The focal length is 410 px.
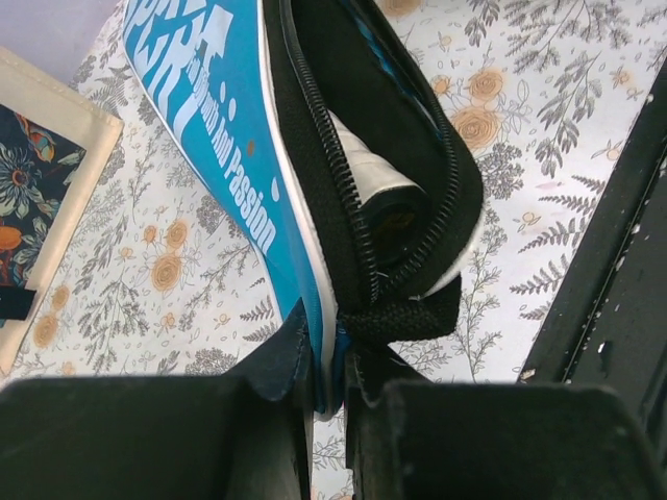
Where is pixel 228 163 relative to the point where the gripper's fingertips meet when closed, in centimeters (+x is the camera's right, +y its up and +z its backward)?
(-5.5, 6.8, -7.0)

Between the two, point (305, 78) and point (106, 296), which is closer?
point (305, 78)

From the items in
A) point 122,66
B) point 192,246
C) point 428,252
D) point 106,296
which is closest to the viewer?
point 428,252

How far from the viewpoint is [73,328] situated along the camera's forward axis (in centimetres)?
45.2

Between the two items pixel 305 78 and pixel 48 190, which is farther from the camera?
pixel 48 190

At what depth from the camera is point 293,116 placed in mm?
122

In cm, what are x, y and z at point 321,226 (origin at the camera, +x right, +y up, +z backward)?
(-0.4, 0.7, -10.6)

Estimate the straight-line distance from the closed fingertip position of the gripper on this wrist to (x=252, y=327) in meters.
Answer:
0.231

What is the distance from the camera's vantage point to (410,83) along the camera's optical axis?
144mm

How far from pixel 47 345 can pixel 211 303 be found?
23.0 centimetres

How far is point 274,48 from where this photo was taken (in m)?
0.137

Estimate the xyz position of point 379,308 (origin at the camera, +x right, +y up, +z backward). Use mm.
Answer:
(11, -14, -103)

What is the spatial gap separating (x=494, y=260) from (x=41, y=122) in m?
0.489

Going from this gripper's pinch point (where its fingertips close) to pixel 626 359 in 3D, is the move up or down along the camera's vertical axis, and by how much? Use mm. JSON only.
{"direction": "down", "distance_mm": 48}

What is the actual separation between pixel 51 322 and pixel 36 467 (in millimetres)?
540

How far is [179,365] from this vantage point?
15.09 inches

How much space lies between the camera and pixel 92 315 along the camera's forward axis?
44.6 centimetres

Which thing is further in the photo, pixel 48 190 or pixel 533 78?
pixel 48 190

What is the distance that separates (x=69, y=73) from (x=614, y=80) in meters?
0.697

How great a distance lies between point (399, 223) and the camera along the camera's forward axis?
0.116 meters

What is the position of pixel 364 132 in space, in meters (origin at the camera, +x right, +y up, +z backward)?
(0.011, 0.044, -0.148)

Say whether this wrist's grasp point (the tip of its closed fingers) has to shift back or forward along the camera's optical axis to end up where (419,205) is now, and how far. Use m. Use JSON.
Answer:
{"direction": "back", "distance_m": 0.033}

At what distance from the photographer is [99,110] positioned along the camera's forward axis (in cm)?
50.0

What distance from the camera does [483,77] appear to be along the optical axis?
346mm

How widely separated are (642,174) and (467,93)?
0.482 ft

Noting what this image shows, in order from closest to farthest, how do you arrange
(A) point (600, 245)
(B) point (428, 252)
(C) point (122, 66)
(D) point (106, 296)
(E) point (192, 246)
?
(B) point (428, 252), (A) point (600, 245), (E) point (192, 246), (D) point (106, 296), (C) point (122, 66)

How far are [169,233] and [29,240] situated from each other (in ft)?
0.567
